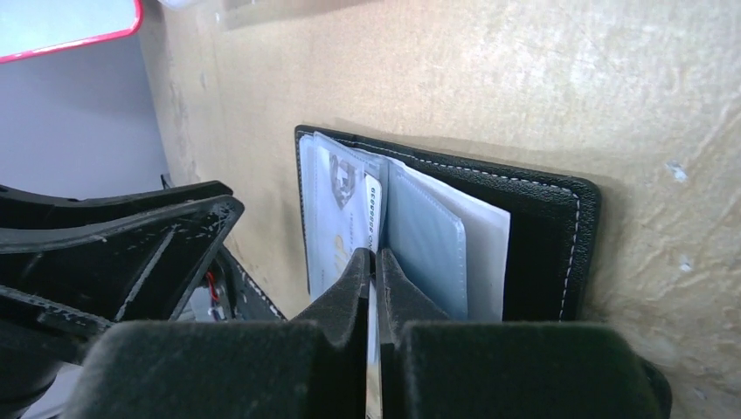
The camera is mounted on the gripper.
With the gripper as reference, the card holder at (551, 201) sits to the right.
